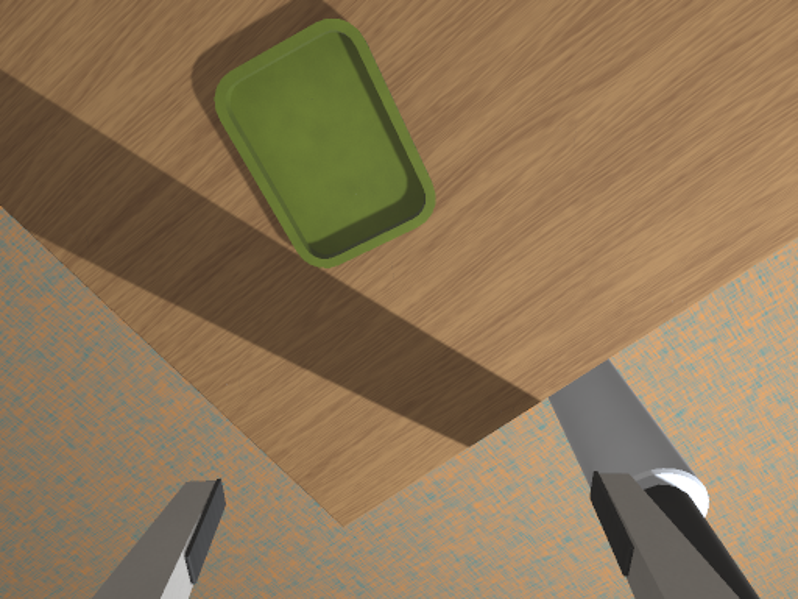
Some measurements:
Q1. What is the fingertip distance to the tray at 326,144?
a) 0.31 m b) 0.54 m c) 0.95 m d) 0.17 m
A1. a) 0.31 m

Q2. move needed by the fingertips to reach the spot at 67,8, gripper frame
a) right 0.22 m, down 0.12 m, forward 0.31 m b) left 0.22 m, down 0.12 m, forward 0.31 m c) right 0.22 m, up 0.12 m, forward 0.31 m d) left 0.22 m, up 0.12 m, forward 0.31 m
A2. d) left 0.22 m, up 0.12 m, forward 0.31 m

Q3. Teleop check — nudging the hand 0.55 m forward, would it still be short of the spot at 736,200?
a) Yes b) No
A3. b) No

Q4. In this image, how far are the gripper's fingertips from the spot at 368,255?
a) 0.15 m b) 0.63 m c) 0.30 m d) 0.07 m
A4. c) 0.30 m

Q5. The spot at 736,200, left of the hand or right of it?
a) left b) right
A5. b) right

